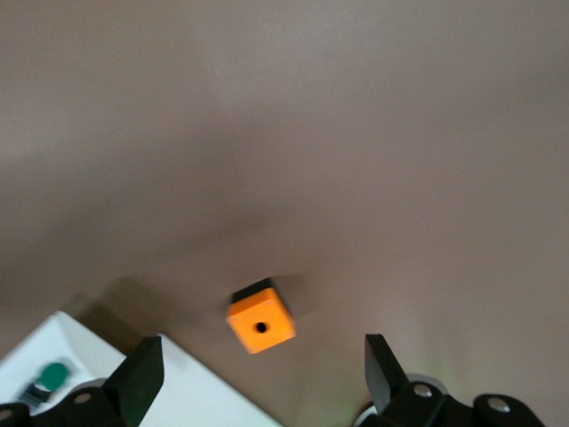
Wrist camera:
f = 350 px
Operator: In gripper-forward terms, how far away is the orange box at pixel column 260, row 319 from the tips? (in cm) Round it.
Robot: Close to 33 cm.
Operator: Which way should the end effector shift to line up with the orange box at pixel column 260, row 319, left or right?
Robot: Left, no doubt.
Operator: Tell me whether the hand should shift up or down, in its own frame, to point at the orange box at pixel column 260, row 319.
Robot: Go down.
